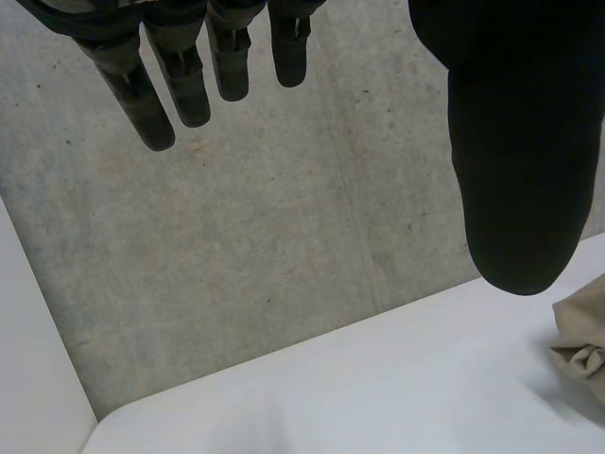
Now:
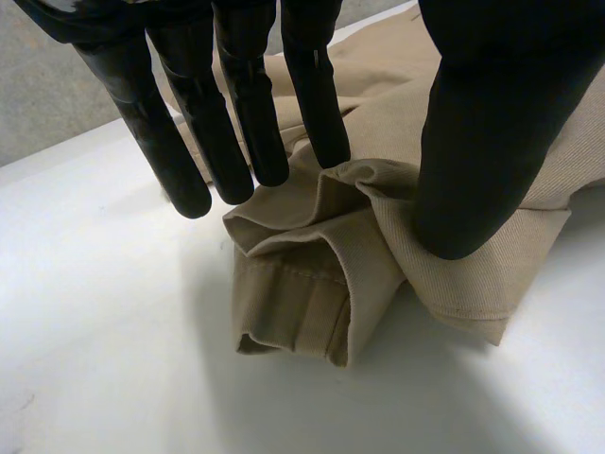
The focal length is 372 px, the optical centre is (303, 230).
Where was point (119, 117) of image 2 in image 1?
[258, 356]
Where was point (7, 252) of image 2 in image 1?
out of view
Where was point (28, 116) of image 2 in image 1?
[187, 354]
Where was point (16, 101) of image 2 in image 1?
[182, 342]
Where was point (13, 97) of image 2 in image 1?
[181, 339]
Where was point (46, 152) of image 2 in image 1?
[196, 390]
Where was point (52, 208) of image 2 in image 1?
out of view
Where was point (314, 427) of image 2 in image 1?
out of view
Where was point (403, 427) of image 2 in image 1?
out of view
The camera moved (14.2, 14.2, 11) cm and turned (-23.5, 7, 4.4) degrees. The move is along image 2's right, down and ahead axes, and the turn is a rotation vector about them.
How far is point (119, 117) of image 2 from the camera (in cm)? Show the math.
In image 1: (258, 356)
Lens distortion: small
Without the rotation = (258, 356) rotated by (23.5, -7, -4.4) degrees = (218, 204)
Disparity in x = 218 − 119 = 99 px
Pixels from centre = 218 − 303 = -85 px
Depth = (focal length × move right − pixels from centre × move ahead) / disparity = (372 × 14.2 − (-85) × 11) / 99 = (5282.4 − (-935)) / 99 = 6217.4 / 99 = 62.8 cm
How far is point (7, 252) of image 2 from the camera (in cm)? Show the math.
In image 1: out of view, so can't triangulate
Depth by eye ≈ 29.6 cm
